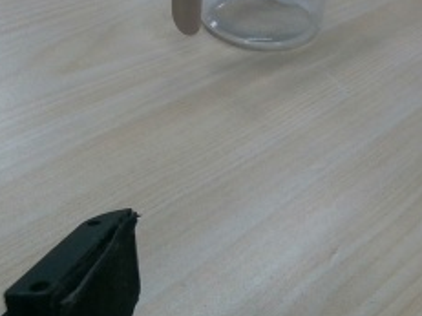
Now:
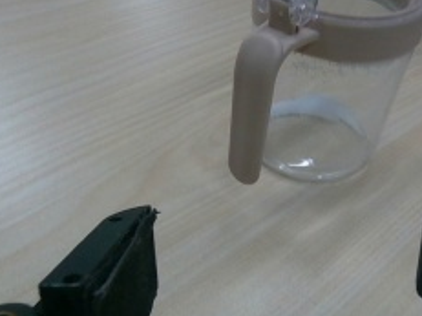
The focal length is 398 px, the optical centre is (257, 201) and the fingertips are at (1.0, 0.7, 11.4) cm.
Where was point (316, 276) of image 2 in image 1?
[254, 120]
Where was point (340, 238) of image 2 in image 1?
[281, 93]
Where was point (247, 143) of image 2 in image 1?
out of view
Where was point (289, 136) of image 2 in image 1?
[241, 12]
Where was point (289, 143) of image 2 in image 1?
[240, 18]
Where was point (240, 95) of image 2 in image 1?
out of view
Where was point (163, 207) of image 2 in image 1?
[110, 64]
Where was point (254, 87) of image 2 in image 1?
out of view
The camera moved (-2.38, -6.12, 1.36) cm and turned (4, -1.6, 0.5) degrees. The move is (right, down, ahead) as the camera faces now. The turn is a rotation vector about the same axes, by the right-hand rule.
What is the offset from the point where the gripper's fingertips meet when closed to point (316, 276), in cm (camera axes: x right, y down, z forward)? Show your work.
Same point in image 1: (254, 120)
Lens distortion: small
With the camera's turn undone = (254, 120) rotated by (-4, 1.6, -0.5) degrees = (265, 149)
Disparity in y = 149 - 276 = -127 px
Pixels from centre = 149 - 201 = -52 px
Depth = (focal length * move down - pixels from centre * move ahead) / disparity = (398 * (-6.12) - (-52) * 1.36) / (-127) = (-2435.76 - (-70.72)) / (-127) = -2365.04 / (-127) = 18.6 cm
Right of the camera = (x - centre x) * depth / focal length = (316 - 257) * 18.6 / 398 = 2.8 cm
Down from the camera = (y - centre y) * depth / focal length = (276 - 201) * 18.6 / 398 = 3.5 cm
From the fingertips = (right, down, depth) - fingertips = (2.8, 3.5, 18.6) - (1.0, 0.7, 11.4) = (1.8, 2.8, 7.2) cm
If I closed now, would that point be between the fingertips? no
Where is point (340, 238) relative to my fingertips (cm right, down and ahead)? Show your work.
Same point in image 1: (281, 93)
Lens distortion: small
With the camera's turn undone = (281, 93) rotated by (-4, 1.6, -0.5) degrees = (291, 122)
Disparity in y = 122 - 238 = -116 px
Pixels from centre = 122 - 201 = -79 px
Depth = (focal length * move down - pixels from centre * move ahead) / disparity = (398 * (-6.12) - (-79) * 1.36) / (-116) = (-2435.76 - (-107.44)) / (-116) = -2328.32 / (-116) = 20.1 cm
Right of the camera = (x - centre x) * depth / focal length = (340 - 257) * 20.1 / 398 = 4.2 cm
Down from the camera = (y - centre y) * depth / focal length = (238 - 201) * 20.1 / 398 = 1.9 cm
From the fingertips = (right, down, depth) - fingertips = (4.2, 1.9, 20.1) - (1.0, 0.7, 11.4) = (3.2, 1.2, 8.7) cm
If I closed now, would that point be between the fingertips? no
